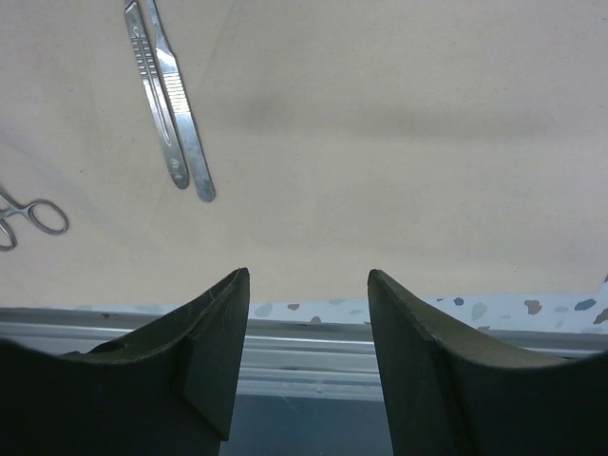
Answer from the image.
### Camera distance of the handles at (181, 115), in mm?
218 mm

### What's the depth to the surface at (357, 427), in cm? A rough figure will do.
40 cm

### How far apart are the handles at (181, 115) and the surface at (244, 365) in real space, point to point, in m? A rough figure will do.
0.24 m

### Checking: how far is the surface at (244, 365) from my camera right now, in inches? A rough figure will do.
14 in

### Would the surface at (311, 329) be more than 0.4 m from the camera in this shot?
no

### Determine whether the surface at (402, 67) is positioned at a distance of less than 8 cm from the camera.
no

